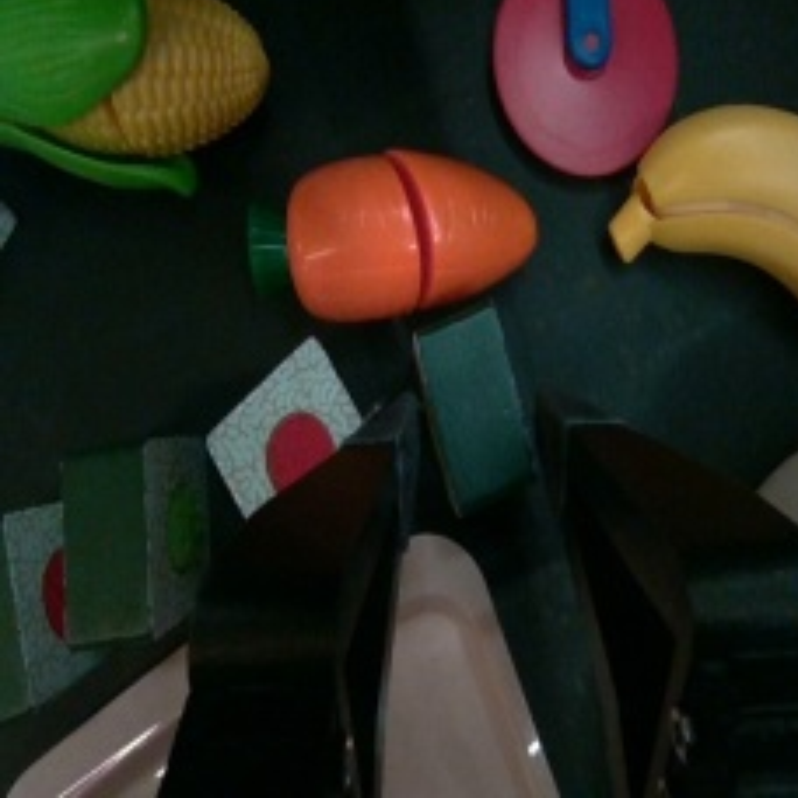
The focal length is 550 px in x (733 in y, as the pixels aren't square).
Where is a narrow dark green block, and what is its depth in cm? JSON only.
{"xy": [463, 404], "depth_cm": 13.0}
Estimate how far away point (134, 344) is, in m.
0.158
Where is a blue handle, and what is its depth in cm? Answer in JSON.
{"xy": [586, 50], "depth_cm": 15.5}
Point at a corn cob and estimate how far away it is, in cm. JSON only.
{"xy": [124, 50], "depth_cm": 13.3}
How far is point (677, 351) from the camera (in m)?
0.162
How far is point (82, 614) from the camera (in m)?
0.123
